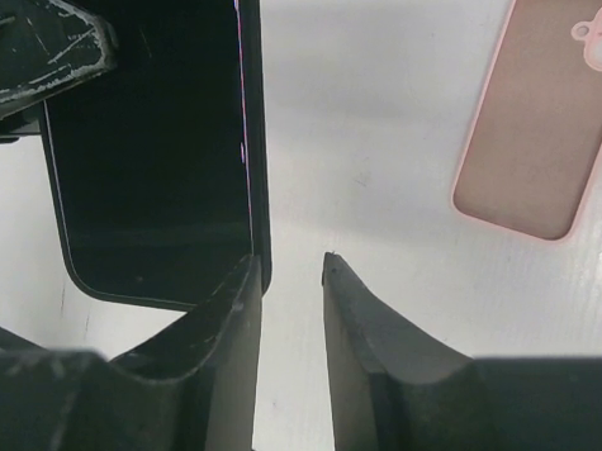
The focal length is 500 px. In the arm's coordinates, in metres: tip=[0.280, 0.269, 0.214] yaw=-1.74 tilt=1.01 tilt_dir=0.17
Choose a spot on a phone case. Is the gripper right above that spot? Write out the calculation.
Phone case: pixel (570, 42)
Going straight down, the gripper lands at: (440, 243)
Error right in the picture ≈ 0.080 m
Error up in the picture ≈ 0.119 m
Picture right, in the arm's axes = (cos(yaw), sin(yaw)) = (cos(-1.74), sin(-1.74)) = (-0.168, -0.986)
Picture up, in the arm's axes = (-sin(yaw), cos(yaw)) = (0.986, -0.168)
Move = error right * picture right + error up * picture up = 0.080 * (-0.168, -0.986) + 0.119 * (0.986, -0.168) = (0.104, -0.099) m
New position = tip + move = (0.280, 0.269) + (0.104, -0.099) = (0.384, 0.170) m
Distance to move = sqrt(0.104^2 + (-0.099)^2) = 0.144 m
Lined up (within 0.02 m)? 0.144 >= 0.02, so no
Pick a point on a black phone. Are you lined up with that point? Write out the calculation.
Black phone: pixel (153, 143)
Going straight down, the gripper lands at: (440, 243)
Error right in the picture ≈ -0.039 m
Error up in the picture ≈ 0.037 m
Picture right, in the arm's axes = (cos(yaw), sin(yaw)) = (cos(-1.74), sin(-1.74)) = (-0.168, -0.986)
Picture up, in the arm's axes = (-sin(yaw), cos(yaw)) = (0.986, -0.168)
Move = error right * picture right + error up * picture up = -0.039 * (-0.168, -0.986) + 0.037 * (0.986, -0.168) = (0.043, 0.032) m
New position = tip + move = (0.280, 0.269) + (0.043, 0.032) = (0.323, 0.301) m
Distance to move = sqrt(0.043^2 + 0.032^2) = 0.054 m
Lined up (within 0.02 m)? 0.054 >= 0.02, so no
